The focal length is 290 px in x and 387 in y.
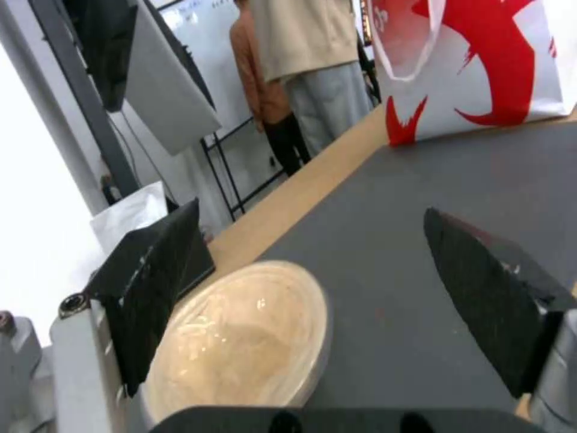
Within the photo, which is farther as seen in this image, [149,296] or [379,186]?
[379,186]

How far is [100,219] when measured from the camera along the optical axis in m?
0.505

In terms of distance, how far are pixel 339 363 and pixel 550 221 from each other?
9.45 inches

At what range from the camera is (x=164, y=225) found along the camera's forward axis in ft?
0.336

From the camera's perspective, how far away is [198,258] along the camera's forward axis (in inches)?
22.03

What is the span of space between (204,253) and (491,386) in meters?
0.472

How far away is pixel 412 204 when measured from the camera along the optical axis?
43.4 centimetres

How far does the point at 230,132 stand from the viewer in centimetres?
298.9

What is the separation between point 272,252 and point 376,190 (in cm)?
20.4

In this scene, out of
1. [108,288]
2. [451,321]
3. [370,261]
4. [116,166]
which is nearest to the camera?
[108,288]

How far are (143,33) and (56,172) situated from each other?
41.86 inches

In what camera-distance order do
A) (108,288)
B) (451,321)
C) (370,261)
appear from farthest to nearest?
(370,261), (451,321), (108,288)

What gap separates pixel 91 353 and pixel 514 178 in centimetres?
45.6

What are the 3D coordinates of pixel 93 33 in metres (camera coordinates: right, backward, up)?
(-0.451, -0.670, 0.317)

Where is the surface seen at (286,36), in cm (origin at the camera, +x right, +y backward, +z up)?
(-0.5, -108.9, 50.2)

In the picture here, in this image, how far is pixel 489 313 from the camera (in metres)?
0.089

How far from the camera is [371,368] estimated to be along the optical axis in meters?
0.260

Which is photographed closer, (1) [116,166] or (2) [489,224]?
(2) [489,224]

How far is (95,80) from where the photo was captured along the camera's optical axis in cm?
79.8

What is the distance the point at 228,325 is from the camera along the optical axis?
33.1 centimetres

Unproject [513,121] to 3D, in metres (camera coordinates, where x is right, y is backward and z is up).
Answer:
(0.343, -0.442, 0.108)

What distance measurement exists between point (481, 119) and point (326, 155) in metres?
0.423

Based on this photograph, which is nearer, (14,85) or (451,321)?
(451,321)
